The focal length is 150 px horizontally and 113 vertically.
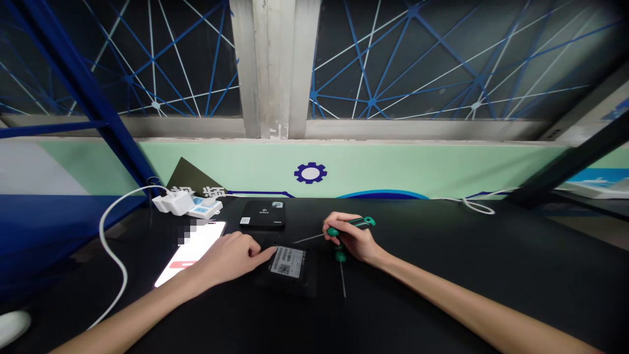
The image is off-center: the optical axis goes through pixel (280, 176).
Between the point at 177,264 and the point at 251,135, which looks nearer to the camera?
the point at 177,264

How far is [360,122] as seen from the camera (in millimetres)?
477

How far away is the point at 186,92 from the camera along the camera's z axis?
42.6 centimetres

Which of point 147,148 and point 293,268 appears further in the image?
point 147,148

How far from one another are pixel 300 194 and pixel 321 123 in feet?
0.991

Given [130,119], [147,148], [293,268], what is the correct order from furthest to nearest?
[130,119] > [147,148] > [293,268]

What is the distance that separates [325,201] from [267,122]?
0.367m

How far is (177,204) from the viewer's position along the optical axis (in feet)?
1.209

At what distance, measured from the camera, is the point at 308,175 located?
456mm

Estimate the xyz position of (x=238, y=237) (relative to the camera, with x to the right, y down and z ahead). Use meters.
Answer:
(-0.072, 0.139, 0.266)

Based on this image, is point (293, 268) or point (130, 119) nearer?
point (293, 268)

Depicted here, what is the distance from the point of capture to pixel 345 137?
500 millimetres

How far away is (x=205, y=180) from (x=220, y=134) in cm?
19.6

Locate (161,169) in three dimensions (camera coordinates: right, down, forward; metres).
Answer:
(-0.349, -0.024, 0.454)

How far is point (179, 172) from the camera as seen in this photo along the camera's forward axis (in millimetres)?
461

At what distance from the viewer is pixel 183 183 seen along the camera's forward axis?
1.605 ft

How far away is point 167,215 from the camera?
41.9 centimetres

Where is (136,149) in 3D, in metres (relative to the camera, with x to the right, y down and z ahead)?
(-0.360, -0.086, 0.386)

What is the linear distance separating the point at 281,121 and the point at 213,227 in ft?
1.277

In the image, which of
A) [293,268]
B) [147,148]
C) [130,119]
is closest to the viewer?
[293,268]

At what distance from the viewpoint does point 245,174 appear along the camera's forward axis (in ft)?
1.516

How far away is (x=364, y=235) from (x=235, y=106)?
514 millimetres

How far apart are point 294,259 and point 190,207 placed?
30.4 cm
